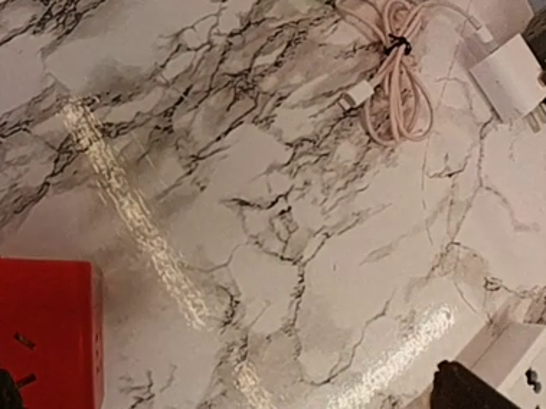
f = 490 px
If this photo were flipped top to bottom, which half would the red cube socket appear in, right or left?
(A) left (B) right
(A)
To centre the red cube socket, which direction would be productive to pan, left or right?
(A) left (B) right
(A)
